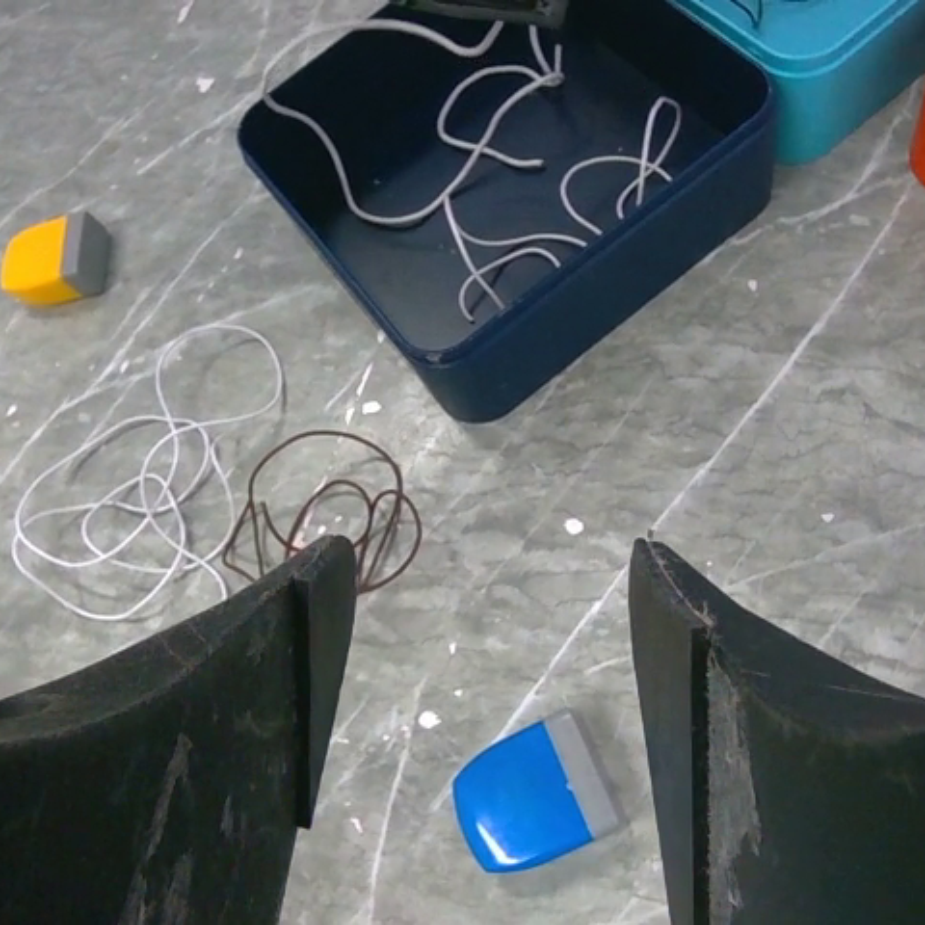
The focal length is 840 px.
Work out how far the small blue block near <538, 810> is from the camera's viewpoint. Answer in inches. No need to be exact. Roughly 11 inches from the viewpoint.
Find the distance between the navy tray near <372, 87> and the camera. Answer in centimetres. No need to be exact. I'd say 42 centimetres.
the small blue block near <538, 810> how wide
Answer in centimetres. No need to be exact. That'd be about 5 centimetres.
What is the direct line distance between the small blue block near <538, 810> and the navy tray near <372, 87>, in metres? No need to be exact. Best guess: 0.35 metres.
